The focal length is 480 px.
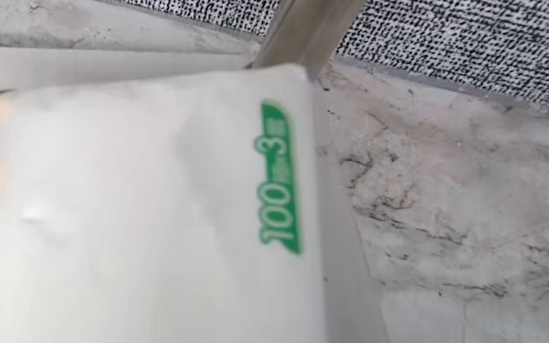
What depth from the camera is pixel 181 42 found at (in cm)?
31.0

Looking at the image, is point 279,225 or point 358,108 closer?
point 279,225

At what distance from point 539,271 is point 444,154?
6.9cm

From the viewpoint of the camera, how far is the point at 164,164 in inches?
3.09

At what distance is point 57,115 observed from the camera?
0.074 meters

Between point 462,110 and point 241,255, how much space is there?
29.5 cm

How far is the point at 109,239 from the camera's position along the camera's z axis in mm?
72

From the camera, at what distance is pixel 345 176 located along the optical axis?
294 millimetres

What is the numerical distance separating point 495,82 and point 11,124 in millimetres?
369

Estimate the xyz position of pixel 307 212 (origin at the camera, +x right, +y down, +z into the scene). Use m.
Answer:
(0.004, 0.006, 0.083)

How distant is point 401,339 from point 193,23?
213 mm

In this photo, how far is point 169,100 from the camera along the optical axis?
0.082 m

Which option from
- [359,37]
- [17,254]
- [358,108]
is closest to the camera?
[17,254]

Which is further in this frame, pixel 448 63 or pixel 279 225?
pixel 448 63

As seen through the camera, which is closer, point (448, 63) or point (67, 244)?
point (67, 244)

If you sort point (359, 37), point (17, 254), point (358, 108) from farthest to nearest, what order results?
1. point (359, 37)
2. point (358, 108)
3. point (17, 254)

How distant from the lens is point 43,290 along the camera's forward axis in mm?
66

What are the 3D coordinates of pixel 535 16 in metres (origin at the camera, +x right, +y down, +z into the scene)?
(0.145, -0.087, 0.356)

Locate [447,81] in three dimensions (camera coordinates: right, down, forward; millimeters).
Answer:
(104, -55, 368)

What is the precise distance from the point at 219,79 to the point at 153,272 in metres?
0.034

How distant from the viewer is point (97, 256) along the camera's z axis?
70 millimetres

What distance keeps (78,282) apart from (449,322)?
0.232 metres

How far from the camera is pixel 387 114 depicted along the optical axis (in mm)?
327
